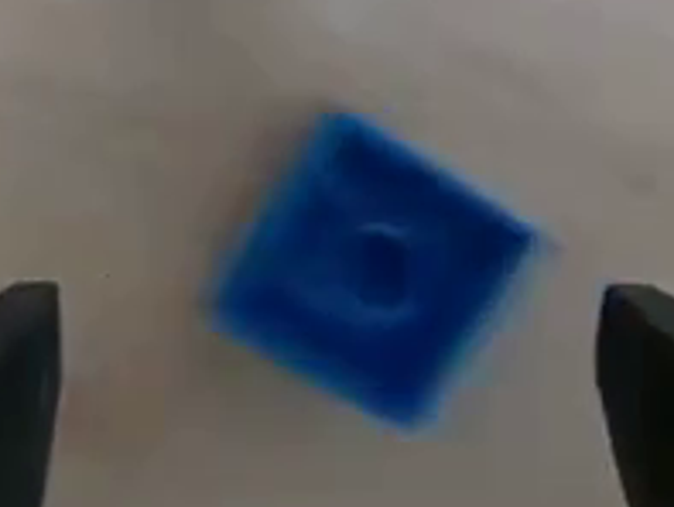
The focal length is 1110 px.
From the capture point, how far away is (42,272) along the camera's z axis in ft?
0.53

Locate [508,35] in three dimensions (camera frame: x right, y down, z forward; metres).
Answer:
(0.024, -0.032, 0.162)

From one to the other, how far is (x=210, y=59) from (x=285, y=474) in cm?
6.4

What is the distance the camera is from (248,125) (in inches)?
6.30

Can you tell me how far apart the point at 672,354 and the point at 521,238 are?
0.06 metres

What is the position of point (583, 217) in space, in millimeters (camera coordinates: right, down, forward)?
(36, -6, 170)

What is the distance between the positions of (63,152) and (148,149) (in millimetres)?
12

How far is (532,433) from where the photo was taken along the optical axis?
17.8 cm

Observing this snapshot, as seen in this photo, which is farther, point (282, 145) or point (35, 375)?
point (282, 145)

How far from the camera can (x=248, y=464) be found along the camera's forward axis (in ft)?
0.57

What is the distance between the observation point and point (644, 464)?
0.10 meters

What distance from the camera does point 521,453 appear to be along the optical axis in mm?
178

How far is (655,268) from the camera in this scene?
6.85 inches

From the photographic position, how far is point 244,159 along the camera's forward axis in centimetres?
16.1

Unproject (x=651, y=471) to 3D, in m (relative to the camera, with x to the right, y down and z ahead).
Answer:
(0.026, 0.018, 0.100)

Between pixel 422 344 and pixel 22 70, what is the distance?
0.221 feet

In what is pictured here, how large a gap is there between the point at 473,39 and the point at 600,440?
0.07 meters

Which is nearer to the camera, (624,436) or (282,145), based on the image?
(624,436)

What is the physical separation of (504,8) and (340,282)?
0.05m

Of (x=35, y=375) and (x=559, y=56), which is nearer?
(x=35, y=375)

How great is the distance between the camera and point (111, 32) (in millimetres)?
154
